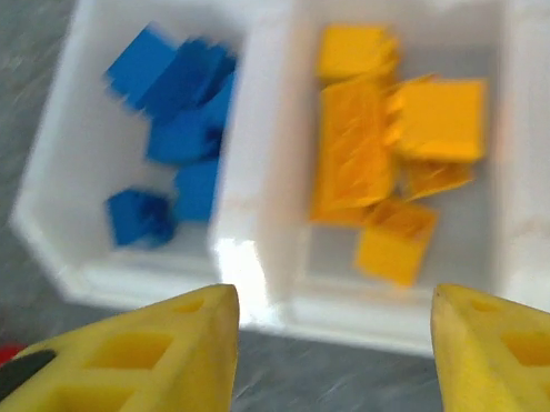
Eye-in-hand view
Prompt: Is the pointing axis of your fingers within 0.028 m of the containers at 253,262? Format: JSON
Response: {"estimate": false}

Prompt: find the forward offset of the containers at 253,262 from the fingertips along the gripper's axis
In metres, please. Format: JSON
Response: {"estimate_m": 0.08}

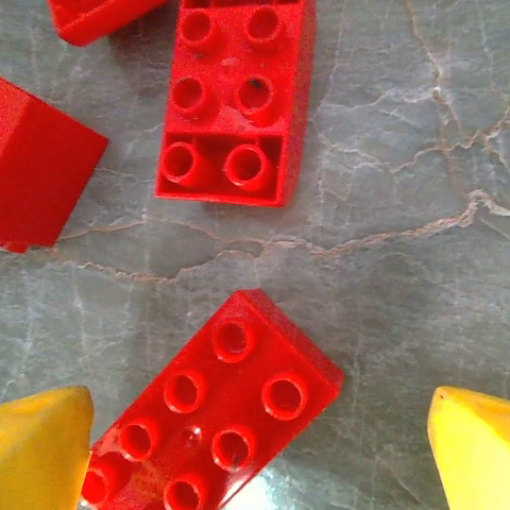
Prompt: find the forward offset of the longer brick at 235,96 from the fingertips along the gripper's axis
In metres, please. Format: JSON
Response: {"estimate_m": 0.03}

